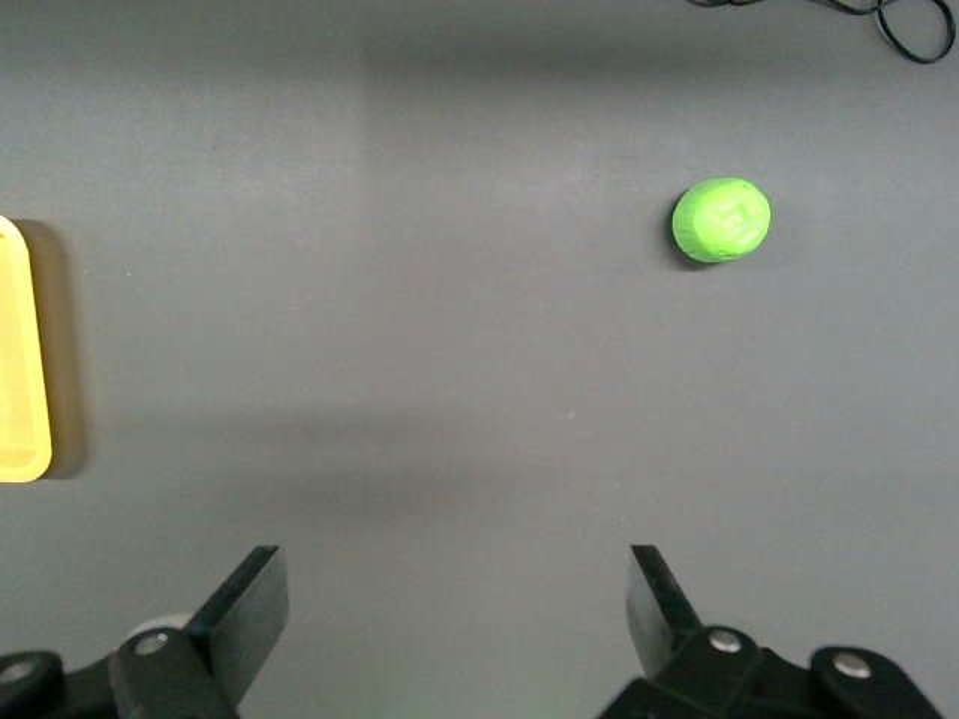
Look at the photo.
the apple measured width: 8.0 cm
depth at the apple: 47.0 cm
